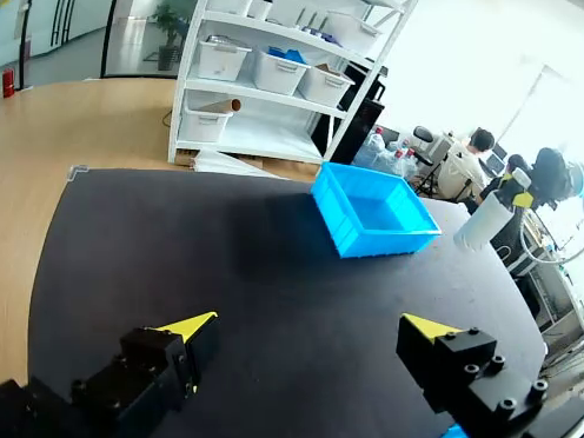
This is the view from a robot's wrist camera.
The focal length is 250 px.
- the point at (296, 347) z-depth: 27 cm
- proximity winner the point at (187, 192) vs the point at (147, 42): the point at (187, 192)
- the point at (264, 353) camera range: 25 cm
- the point at (332, 185) depth: 42 cm
- estimated depth of the point at (386, 213): 54 cm
